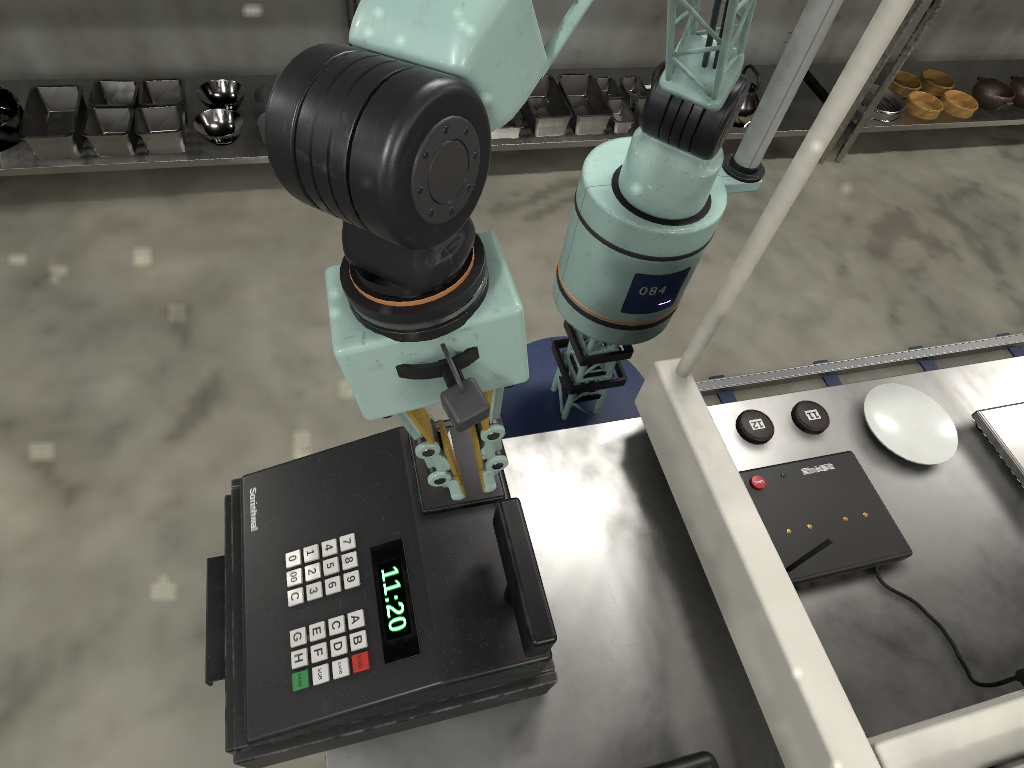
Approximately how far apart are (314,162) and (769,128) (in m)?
1.145

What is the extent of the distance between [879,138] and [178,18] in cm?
340.7

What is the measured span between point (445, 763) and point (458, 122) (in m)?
0.813

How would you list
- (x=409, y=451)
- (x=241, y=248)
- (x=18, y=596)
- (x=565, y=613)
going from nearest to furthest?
(x=409, y=451)
(x=565, y=613)
(x=18, y=596)
(x=241, y=248)

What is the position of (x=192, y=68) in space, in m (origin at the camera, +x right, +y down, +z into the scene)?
(-1.342, -1.326, 2.676)

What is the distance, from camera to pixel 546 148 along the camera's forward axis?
2727mm

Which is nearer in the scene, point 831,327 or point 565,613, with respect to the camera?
point 565,613

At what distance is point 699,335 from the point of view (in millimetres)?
927

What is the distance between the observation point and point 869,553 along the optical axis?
1.037 m

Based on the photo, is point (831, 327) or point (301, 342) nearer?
point (301, 342)

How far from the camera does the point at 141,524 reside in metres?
1.795

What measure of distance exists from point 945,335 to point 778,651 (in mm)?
2387

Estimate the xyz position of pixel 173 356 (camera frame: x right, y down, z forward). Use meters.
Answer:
(-1.127, -0.092, 2.120)

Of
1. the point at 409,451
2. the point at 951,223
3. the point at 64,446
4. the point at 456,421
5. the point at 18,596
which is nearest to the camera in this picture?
the point at 456,421

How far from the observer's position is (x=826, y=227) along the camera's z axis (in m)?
2.924

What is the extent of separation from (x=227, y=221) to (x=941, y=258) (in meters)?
3.095

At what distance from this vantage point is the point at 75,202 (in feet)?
8.069

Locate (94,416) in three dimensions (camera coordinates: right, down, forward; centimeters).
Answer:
(-128.8, 10.0, 196.4)

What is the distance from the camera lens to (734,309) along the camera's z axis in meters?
2.555

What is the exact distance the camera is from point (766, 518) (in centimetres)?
105.1

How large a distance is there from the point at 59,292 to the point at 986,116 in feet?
14.062

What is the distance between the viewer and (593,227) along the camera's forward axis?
1233mm

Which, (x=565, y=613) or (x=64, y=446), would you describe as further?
(x=64, y=446)
